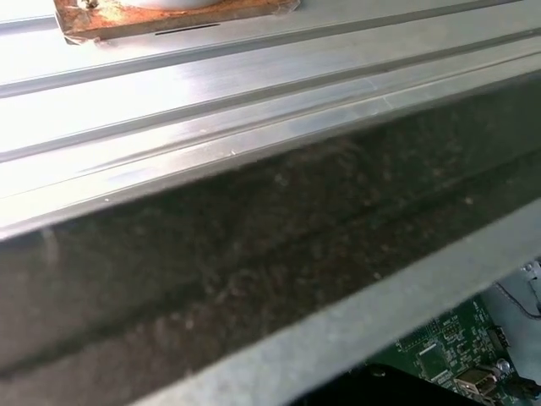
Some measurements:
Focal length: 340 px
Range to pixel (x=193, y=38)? 21.9 cm
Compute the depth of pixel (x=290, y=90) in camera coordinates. 22.5 cm
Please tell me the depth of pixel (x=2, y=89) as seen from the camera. 18.1 cm
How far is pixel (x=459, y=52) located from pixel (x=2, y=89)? 32.3 cm
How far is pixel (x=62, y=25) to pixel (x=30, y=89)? 4.4 cm
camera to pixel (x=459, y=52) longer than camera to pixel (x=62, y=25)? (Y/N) Y
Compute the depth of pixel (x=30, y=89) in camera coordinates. 18.5 cm
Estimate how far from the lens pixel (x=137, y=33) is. 21.0 cm
